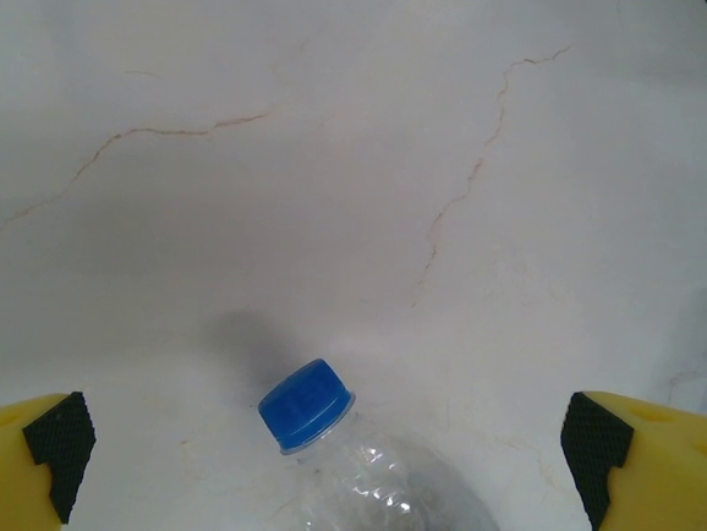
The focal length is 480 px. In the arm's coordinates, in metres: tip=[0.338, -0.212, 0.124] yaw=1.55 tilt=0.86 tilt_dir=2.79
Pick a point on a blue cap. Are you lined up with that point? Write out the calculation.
Blue cap: pixel (308, 403)
Where the gripper would land if lowered vertically: (228, 415)
Gap right in the image: about 0.019 m
Gap up in the image: about 0.004 m
Image right, in the arm's axes = (cos(yaw), sin(yaw)) = (cos(1.55), sin(1.55)) = (0.021, 1.000)
Image up, in the arm's axes = (-sin(yaw), cos(yaw)) = (-1.000, 0.021)
Move = gap right * image right + gap up * image up = 0.019 * (0.021, 1.000) + 0.004 * (-1.000, 0.021) = (-0.004, 0.019) m
Goal = tip + move = (0.338, -0.212) + (-0.004, 0.019) = (0.334, -0.193) m
Length of the move = sqrt((-0.004)^2 + 0.019^2) = 0.019 m
Lined up (within 0.02 m)? 0.019 < 0.02, so yes
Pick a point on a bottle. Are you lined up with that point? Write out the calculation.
Bottle: pixel (366, 480)
Where the gripper would land if lowered vertically: (228, 415)
Gap right in the image: about 0.059 m
Gap up in the image: about -0.026 m
Image right, in the arm's axes = (cos(yaw), sin(yaw)) = (cos(1.55), sin(1.55)) = (0.021, 1.000)
Image up, in the arm's axes = (-sin(yaw), cos(yaw)) = (-1.000, 0.021)
Move = gap right * image right + gap up * image up = 0.059 * (0.021, 1.000) + (-0.026) * (-1.000, 0.021) = (0.027, 0.058) m
Goal = tip + move = (0.338, -0.212) + (0.027, 0.058) = (0.365, -0.154) m
Length of the move = sqrt(0.027^2 + 0.058^2) = 0.064 m
Lined up (within 0.02 m)? 0.064 >= 0.02, so no
